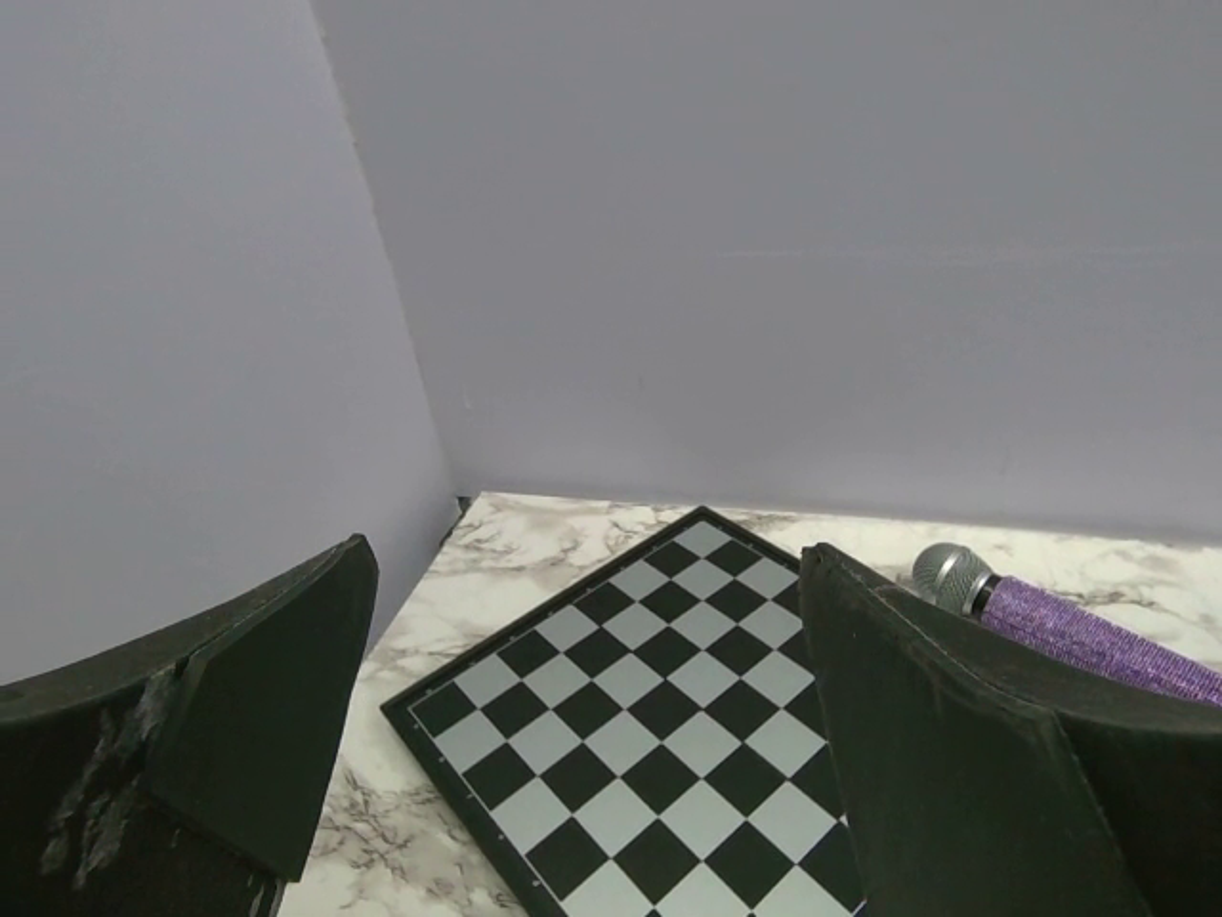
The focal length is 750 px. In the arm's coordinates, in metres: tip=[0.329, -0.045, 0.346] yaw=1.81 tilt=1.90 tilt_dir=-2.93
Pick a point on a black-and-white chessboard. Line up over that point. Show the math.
Black-and-white chessboard: at (625, 746)
Spot straight below the gripper: below the image
Error right in the image: about -0.013 m
Error up in the image: about 0.194 m
Image right, in the arm's axes = (cos(yaw), sin(yaw)) = (cos(1.81), sin(1.81)) = (-0.237, 0.972)
Image up, in the arm's axes = (-sin(yaw), cos(yaw)) = (-0.972, -0.237)
Move = error right * image right + error up * image up = -0.013 * (-0.237, 0.972) + 0.194 * (-0.972, -0.237) = (-0.185, -0.059) m
Target = tip + move = (0.329, -0.045) + (-0.185, -0.059) = (0.144, -0.104) m
Length of the move = sqrt((-0.185)^2 + (-0.059)^2) = 0.194 m
Already lined up (within 0.02 m)? 0.194 >= 0.02, so no
